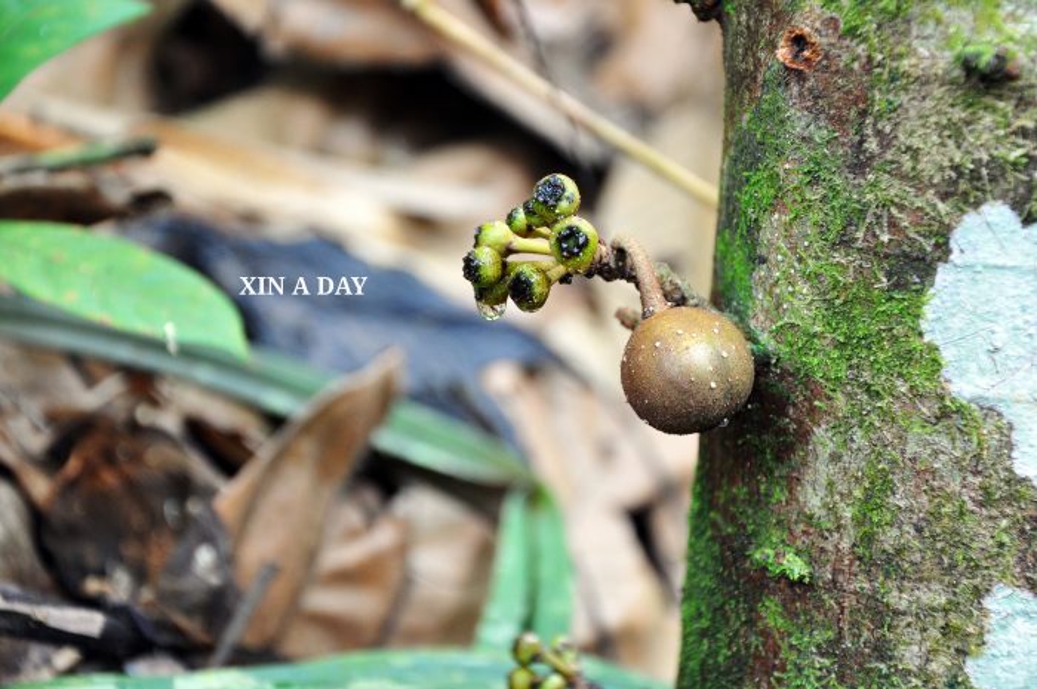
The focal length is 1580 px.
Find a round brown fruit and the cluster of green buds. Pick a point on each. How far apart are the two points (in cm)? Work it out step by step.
Round brown fruit: pixel (686, 371), depth ≈ 27.9 cm
Cluster of green buds: pixel (534, 239), depth ≈ 29.0 cm
Offset in the image plane ≈ 3.6 cm
Depth offset = 29.0 − 27.9 = 1.1 cm
Distance = √(offset in the image plane² + depth offset²) = √(3.6² + 1.1²) = 3.8 cm
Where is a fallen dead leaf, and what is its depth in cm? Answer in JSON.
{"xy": [301, 492], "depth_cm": 48.3}
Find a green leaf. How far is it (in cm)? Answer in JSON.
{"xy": [508, 578], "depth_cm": 47.8}
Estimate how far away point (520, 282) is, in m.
0.28
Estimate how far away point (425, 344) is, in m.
0.63
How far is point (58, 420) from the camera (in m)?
0.48
